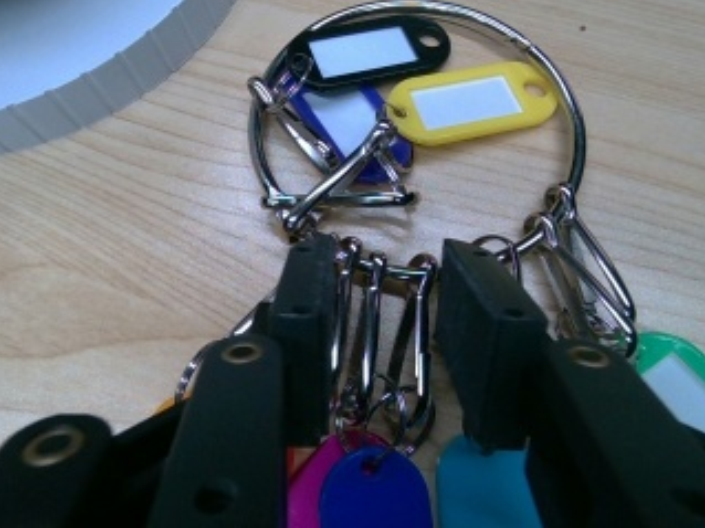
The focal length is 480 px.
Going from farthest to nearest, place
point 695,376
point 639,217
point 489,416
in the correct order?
point 639,217 > point 695,376 > point 489,416

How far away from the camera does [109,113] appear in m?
0.135

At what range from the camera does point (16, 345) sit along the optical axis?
0.114 meters

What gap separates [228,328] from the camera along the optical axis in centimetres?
11.4

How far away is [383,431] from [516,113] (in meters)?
0.088

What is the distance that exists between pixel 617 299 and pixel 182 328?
10.0cm

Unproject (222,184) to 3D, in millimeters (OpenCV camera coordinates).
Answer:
(-35, -21, 127)

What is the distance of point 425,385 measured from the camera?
0.104 metres

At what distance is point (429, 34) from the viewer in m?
0.139

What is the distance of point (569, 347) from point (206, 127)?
10.8 cm

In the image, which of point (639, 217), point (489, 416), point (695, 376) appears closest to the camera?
point (489, 416)

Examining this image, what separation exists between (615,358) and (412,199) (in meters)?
0.064

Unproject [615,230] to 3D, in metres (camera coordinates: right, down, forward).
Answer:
(0.065, -0.008, 0.119)

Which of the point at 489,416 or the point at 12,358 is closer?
the point at 489,416

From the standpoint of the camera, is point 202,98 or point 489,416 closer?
point 489,416

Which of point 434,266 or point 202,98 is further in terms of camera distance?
point 202,98

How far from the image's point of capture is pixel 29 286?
119 mm

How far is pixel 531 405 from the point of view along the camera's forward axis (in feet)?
0.234

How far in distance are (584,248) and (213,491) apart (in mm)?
103

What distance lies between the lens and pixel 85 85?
0.409 ft

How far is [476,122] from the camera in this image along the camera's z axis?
0.414 feet

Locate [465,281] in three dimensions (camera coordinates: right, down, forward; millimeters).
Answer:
(19, 3, 83)
